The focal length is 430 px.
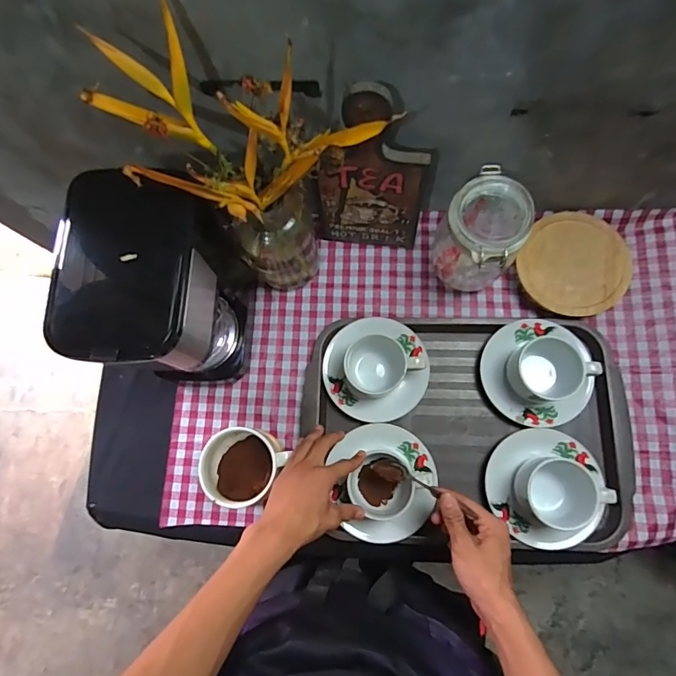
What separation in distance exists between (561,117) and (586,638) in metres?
1.257

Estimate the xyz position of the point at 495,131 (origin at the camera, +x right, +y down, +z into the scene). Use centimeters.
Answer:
(17.6, -23.1, 48.2)

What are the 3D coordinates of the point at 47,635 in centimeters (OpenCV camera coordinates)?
(-77.9, 79.7, 115.5)

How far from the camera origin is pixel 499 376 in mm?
593

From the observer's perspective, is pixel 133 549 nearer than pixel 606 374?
No

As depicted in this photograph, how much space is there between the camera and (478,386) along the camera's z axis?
610 millimetres

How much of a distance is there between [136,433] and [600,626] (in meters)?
1.234

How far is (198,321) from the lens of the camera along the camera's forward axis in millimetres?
443

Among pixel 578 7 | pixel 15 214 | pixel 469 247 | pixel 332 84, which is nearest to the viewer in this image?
pixel 578 7

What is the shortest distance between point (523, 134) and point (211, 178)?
346mm

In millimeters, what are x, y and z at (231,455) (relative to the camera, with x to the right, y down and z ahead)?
(-146, 160, 588)

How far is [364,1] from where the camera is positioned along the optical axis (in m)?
0.355

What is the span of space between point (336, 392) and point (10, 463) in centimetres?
119.7

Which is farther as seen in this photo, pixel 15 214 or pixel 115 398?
pixel 15 214

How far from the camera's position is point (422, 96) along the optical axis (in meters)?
0.447

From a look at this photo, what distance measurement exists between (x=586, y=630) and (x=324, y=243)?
1.191m

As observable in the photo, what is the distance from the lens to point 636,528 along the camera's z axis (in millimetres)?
550

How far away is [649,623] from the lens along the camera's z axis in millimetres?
1101

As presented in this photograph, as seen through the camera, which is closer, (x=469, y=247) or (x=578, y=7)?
(x=578, y=7)

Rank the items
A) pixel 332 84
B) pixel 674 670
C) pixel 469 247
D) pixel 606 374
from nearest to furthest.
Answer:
pixel 332 84, pixel 469 247, pixel 606 374, pixel 674 670

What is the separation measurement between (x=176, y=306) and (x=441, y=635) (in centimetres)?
41.0

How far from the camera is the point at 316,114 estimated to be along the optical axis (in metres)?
0.475

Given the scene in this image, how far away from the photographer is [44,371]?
136.9 centimetres
